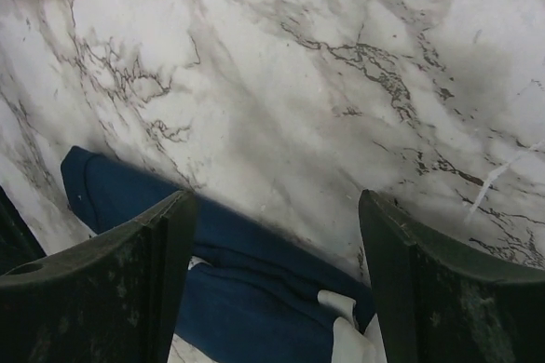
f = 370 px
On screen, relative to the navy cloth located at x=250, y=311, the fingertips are higher.
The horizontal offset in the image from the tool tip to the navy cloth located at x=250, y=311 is 1.5 cm left.
